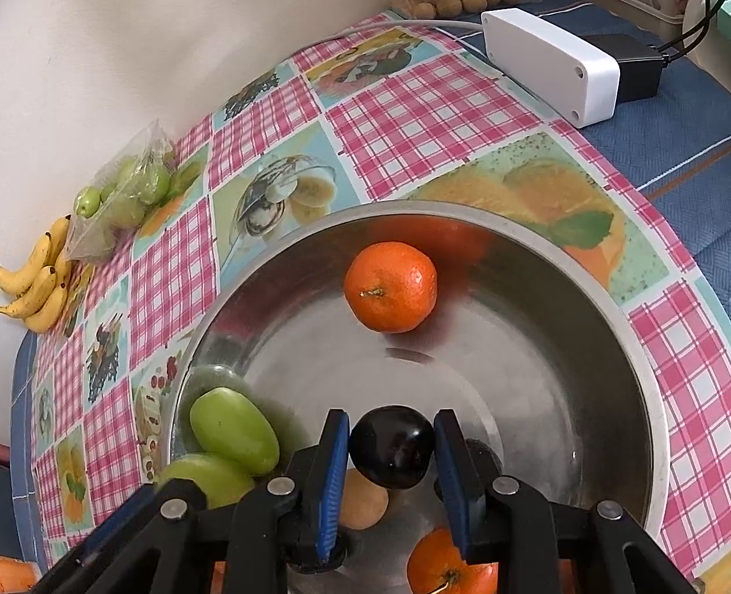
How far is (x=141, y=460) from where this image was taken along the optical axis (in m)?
0.21

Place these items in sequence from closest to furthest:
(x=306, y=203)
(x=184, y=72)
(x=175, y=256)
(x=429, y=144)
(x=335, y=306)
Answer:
(x=335, y=306) → (x=429, y=144) → (x=306, y=203) → (x=175, y=256) → (x=184, y=72)

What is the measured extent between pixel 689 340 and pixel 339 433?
0.503 feet

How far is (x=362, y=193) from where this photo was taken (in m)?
0.21

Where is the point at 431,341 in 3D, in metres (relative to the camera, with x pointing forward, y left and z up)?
(0.158, -0.030, -0.020)

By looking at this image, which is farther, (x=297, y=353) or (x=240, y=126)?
(x=240, y=126)

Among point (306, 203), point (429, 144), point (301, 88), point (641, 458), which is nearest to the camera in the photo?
point (641, 458)

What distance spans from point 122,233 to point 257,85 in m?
0.23

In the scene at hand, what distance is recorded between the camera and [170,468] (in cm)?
14.0

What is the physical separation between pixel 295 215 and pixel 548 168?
0.527 feet

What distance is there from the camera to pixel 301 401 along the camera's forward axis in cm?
17.4

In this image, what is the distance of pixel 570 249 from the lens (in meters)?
0.15

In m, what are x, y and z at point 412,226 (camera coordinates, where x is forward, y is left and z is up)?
(0.155, -0.021, 0.032)

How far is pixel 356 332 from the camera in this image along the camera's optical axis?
0.575 ft

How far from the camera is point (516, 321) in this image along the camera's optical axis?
0.459 feet

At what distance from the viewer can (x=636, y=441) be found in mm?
85

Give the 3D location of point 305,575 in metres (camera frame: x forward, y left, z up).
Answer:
(0.135, 0.033, -0.139)

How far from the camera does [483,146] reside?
19.2 centimetres

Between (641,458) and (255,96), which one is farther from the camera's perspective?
(255,96)

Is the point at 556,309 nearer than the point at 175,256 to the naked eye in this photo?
Yes

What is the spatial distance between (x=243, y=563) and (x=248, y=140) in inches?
13.04

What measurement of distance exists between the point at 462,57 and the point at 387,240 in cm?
20.1

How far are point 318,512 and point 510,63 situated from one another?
11.04 inches
